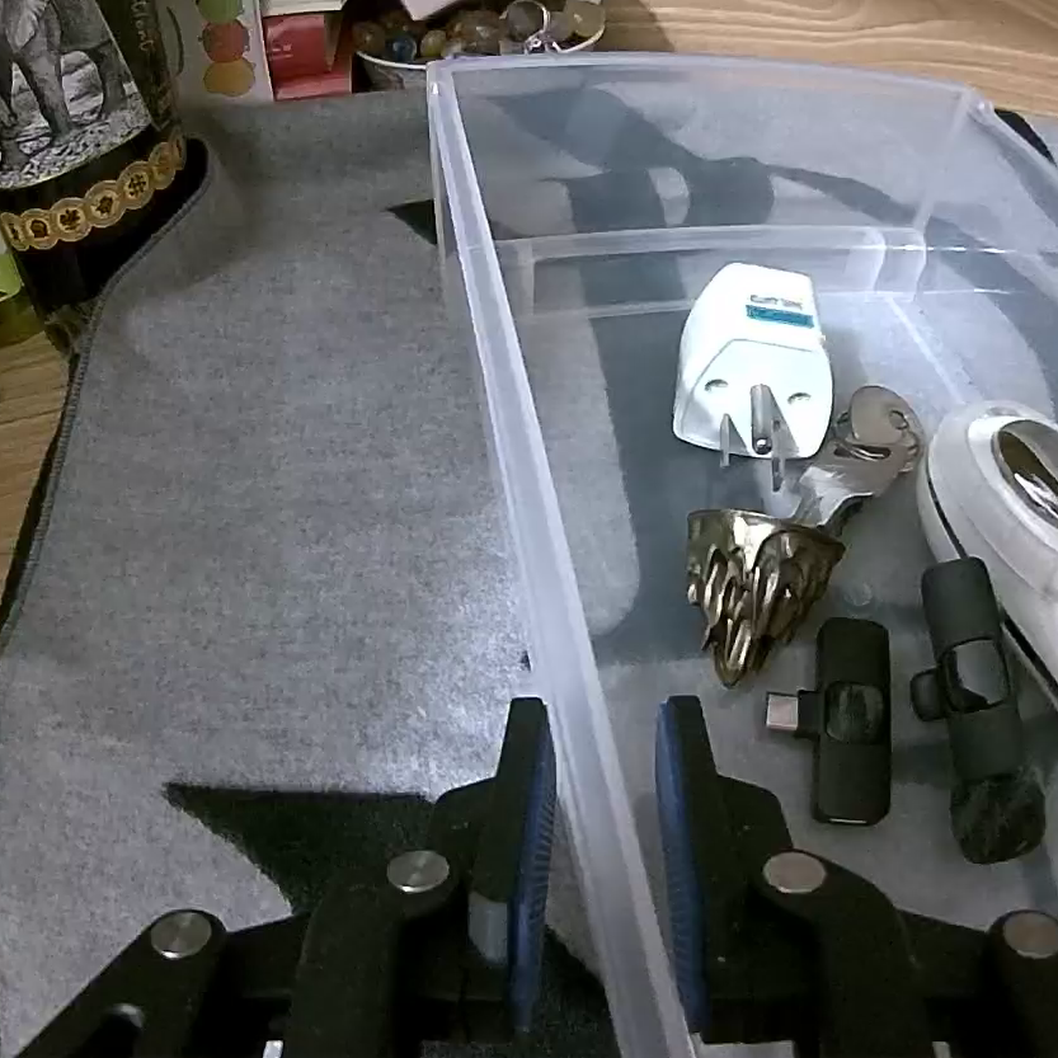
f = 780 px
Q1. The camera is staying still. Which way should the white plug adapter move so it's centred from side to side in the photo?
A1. Left

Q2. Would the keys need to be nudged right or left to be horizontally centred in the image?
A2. Left

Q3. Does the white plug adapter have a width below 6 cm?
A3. Yes

